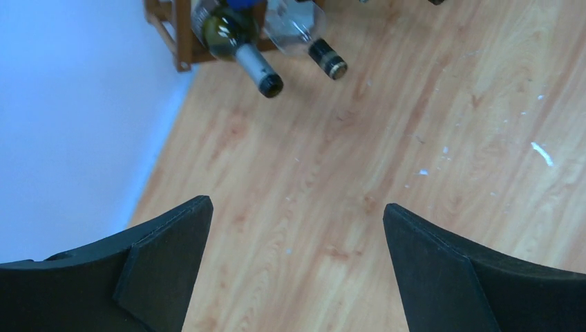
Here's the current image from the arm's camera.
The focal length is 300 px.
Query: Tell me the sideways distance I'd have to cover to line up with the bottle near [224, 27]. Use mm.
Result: 94 left
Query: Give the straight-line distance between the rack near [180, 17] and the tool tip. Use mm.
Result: 312
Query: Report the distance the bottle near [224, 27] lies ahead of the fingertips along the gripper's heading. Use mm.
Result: 282
